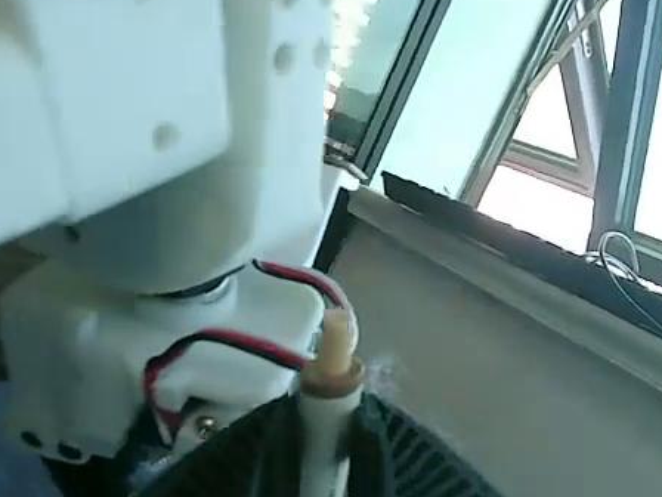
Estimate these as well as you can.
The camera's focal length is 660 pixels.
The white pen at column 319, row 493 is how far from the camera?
About 0.127m.

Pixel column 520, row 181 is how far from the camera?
About 1.005m.

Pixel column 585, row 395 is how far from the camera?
About 0.448m.

